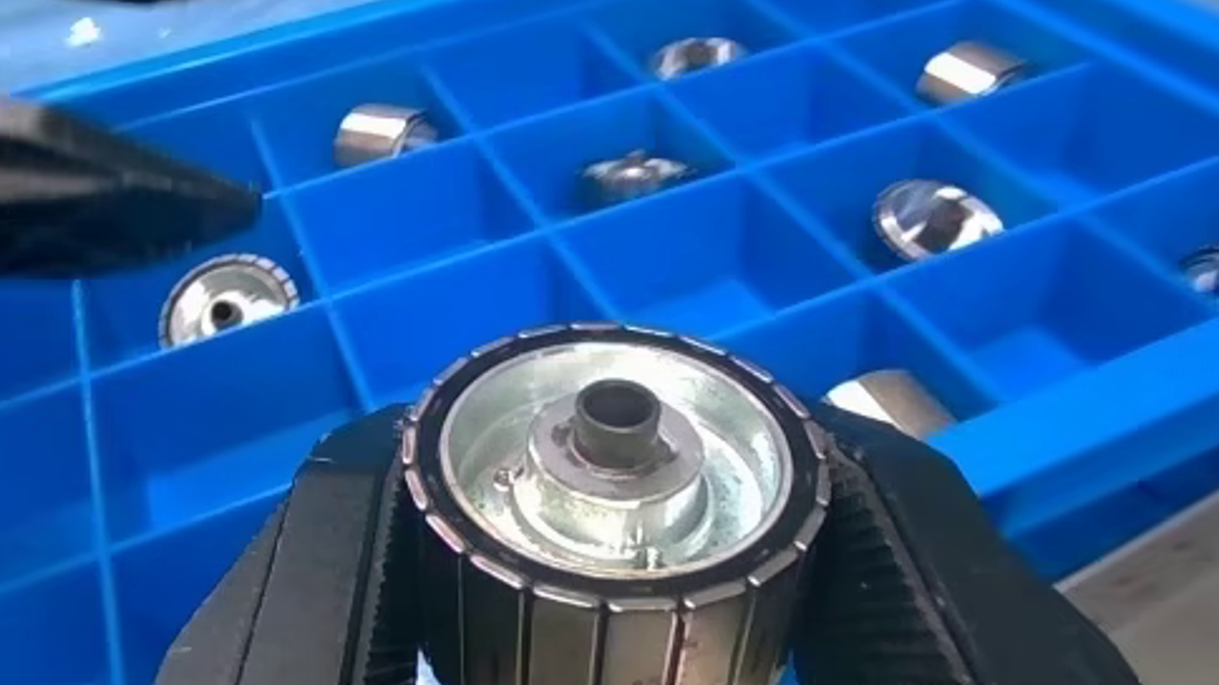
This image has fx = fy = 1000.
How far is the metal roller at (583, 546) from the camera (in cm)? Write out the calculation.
Actual span: about 2.9 cm
Endpoints: (424, 546), (809, 546)
Span in pixels = 809 - 424 = 385 px
Depth = focal length * actual span / span in pixels = 1000 * 2.9 / 385 = 7.5 cm
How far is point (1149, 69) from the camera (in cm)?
28.1
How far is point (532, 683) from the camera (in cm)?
7.6
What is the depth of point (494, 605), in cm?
7.4
